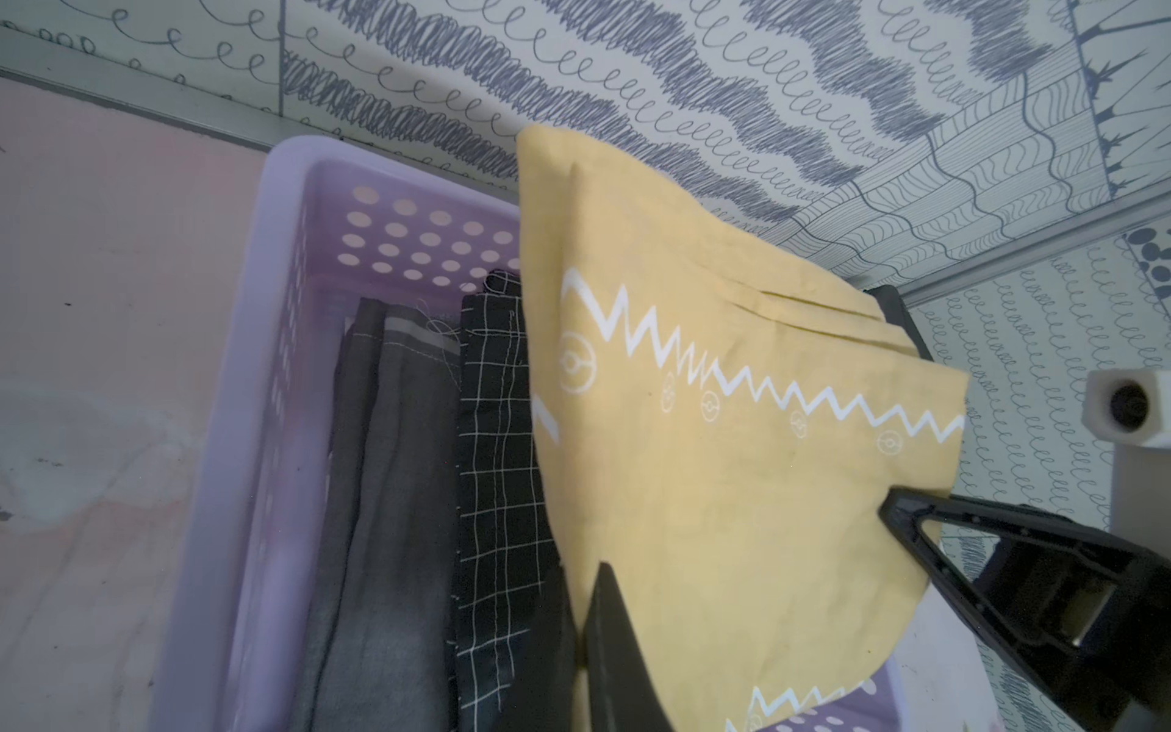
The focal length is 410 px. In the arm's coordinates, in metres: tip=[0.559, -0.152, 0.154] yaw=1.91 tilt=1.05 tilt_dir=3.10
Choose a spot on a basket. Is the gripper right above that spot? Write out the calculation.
Basket: at (266, 380)
Going straight down, the gripper lands at: (454, 585)
Offset right in the picture: about -0.074 m
Offset up in the picture: about 0.048 m
Picture right, in the arm's axes = (cos(yaw), sin(yaw)) = (cos(1.91), sin(1.91)) = (-0.333, 0.943)
Picture up, in the arm's axes = (-sin(yaw), cos(yaw)) = (-0.943, -0.333)
Move = offset right * picture right + offset up * picture up = -0.074 * (-0.333, 0.943) + 0.048 * (-0.943, -0.333) = (-0.021, -0.086) m
New position = tip + move = (0.559, -0.152) + (-0.021, -0.086) = (0.538, -0.238) m
Distance to move = sqrt((-0.021)^2 + (-0.086)^2) = 0.089 m
Lined up (within 0.02 m)? 0.089 >= 0.02, so no
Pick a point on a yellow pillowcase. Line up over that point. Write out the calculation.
Yellow pillowcase: at (727, 474)
Going straight down, the gripper lands at: (454, 585)
Offset right in the picture: about 0.078 m
Offset up in the picture: about 0.036 m
Picture right, in the arm's axes = (cos(yaw), sin(yaw)) = (cos(1.91), sin(1.91)) = (-0.333, 0.943)
Picture up, in the arm's axes = (-sin(yaw), cos(yaw)) = (-0.943, -0.333)
Move = offset right * picture right + offset up * picture up = 0.078 * (-0.333, 0.943) + 0.036 * (-0.943, -0.333) = (-0.060, 0.062) m
New position = tip + move = (0.559, -0.152) + (-0.060, 0.062) = (0.499, -0.090) m
Distance to move = sqrt((-0.060)^2 + 0.062^2) = 0.086 m
Lined up before moving (within 0.02 m)? 0.086 >= 0.02, so no
